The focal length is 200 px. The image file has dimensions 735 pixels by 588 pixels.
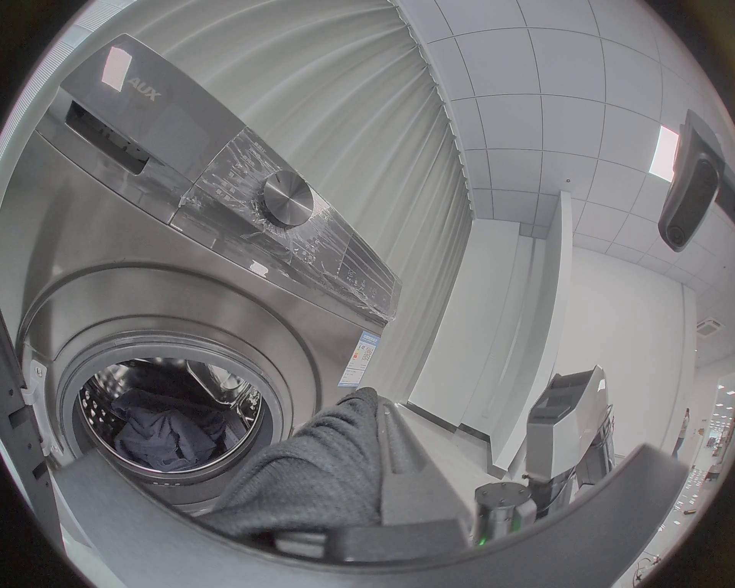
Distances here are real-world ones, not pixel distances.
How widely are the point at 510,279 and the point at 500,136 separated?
170.3cm

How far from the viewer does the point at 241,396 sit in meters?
0.473

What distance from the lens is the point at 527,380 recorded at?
1412 mm

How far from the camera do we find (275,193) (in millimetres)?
167

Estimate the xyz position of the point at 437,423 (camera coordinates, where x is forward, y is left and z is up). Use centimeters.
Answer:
(200.8, -84.2, -154.9)

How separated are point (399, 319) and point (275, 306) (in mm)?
1392

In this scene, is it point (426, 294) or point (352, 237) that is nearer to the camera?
point (352, 237)

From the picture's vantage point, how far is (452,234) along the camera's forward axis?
2071 mm

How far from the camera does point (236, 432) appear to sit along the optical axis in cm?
36.5

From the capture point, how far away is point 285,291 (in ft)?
0.710

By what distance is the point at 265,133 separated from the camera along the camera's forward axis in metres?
0.530

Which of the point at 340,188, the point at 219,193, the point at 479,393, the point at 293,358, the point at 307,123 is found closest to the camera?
the point at 219,193

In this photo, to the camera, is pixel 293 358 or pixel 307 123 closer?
pixel 293 358

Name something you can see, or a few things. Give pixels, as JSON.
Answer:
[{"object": "navy garment", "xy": [164, 437]}]

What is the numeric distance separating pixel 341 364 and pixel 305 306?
136 millimetres

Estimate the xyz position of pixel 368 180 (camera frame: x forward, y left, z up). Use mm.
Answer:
(935, -8, 581)

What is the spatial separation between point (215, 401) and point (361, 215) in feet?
3.144
